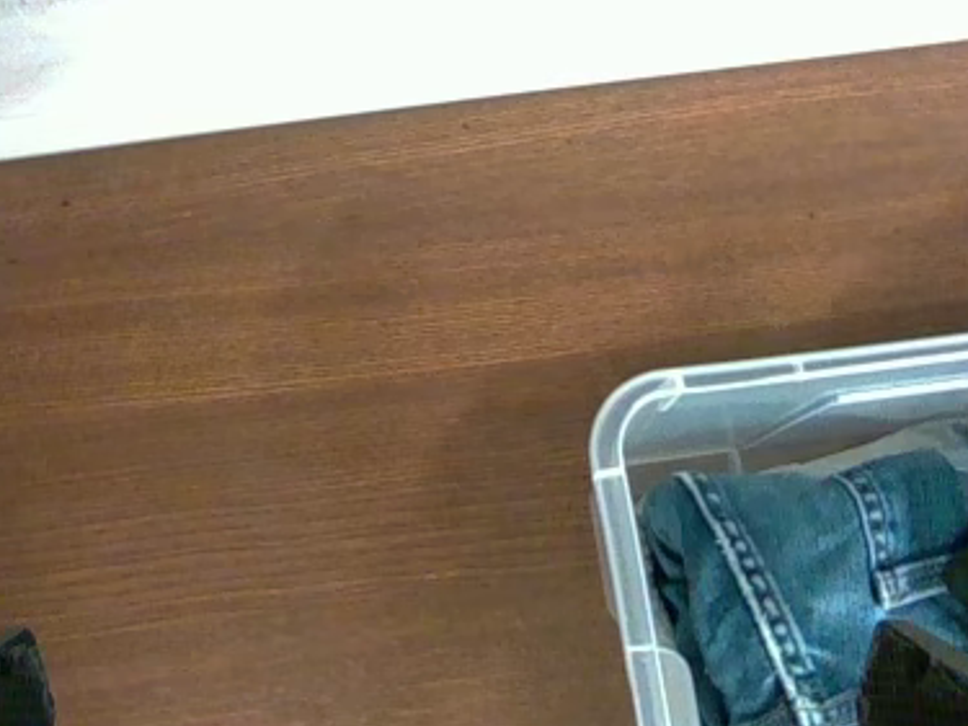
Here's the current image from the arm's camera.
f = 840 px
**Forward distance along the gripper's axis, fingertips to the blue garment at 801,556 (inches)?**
6.8 inches

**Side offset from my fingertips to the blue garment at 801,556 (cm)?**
12.4 centimetres to the right

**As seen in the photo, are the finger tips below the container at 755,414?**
yes

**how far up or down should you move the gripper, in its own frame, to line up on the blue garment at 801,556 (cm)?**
12.1 centimetres down

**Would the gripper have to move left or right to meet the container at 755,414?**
right

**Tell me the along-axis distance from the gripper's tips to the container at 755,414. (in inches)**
8.7 inches

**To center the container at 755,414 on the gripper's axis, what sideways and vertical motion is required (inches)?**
4.6 inches to the right, 3.5 inches down

